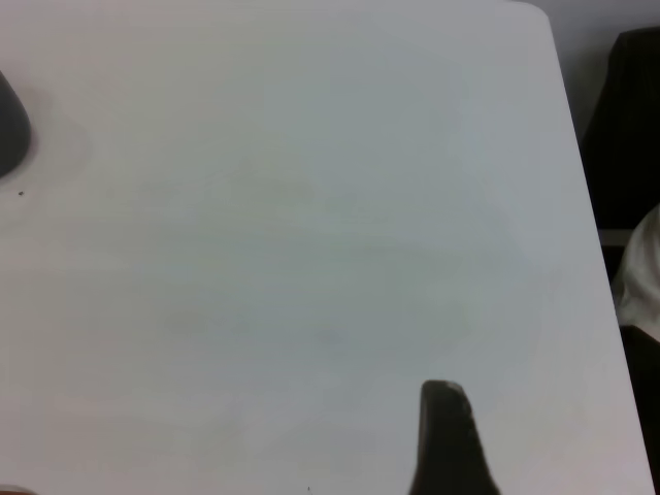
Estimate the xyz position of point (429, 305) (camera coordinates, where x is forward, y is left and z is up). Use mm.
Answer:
(532, -89, -45)

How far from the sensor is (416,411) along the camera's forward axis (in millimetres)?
483

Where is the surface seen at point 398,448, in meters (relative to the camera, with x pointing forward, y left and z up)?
(0.467, -0.055, -0.145)

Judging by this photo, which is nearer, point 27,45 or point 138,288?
point 138,288

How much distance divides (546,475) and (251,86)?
0.452 m

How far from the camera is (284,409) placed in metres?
0.475

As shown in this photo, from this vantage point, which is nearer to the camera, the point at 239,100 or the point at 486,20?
the point at 239,100

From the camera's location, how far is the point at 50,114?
609 mm

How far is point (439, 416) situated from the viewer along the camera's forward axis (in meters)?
0.110

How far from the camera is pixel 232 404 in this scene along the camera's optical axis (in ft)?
1.555

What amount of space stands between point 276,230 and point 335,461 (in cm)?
20.6

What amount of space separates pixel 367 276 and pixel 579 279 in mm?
188

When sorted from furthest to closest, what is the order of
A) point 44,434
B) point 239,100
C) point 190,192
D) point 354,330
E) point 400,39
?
point 400,39, point 239,100, point 190,192, point 354,330, point 44,434

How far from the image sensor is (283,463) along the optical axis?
1.492 feet

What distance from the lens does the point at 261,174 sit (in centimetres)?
59.1

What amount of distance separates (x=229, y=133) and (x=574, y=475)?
42.2 cm

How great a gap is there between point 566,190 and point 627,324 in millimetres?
289

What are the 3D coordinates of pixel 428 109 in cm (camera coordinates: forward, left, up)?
(65.2, -10.8, 14.8)

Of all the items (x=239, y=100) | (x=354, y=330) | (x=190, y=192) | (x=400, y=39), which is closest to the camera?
(x=354, y=330)

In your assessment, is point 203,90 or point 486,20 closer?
point 203,90

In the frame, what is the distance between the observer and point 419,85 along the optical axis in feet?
2.199

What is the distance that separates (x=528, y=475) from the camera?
46.4 cm

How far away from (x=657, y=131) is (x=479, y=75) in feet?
1.024
